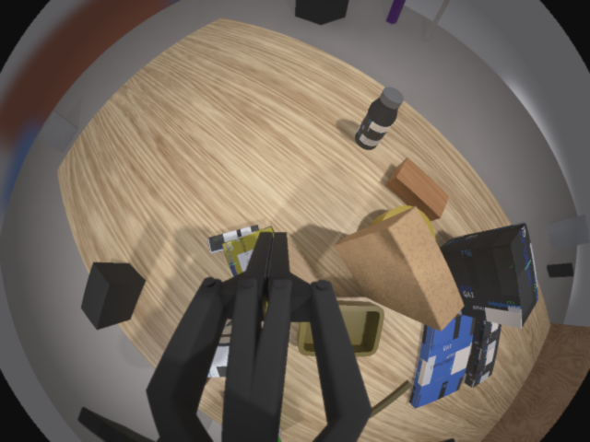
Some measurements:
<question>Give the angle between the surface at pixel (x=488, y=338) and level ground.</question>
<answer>1°</answer>
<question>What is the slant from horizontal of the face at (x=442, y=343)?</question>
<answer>0°</answer>
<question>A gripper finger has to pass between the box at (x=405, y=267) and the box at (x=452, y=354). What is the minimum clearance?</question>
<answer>0.11 m</answer>
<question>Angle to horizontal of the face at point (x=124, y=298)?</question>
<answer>90°</answer>
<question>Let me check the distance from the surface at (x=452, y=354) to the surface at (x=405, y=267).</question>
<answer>0.31 m</answer>
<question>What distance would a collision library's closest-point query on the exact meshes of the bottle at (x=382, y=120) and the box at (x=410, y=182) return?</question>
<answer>0.05 m</answer>
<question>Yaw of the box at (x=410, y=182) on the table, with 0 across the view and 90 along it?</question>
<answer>38°</answer>
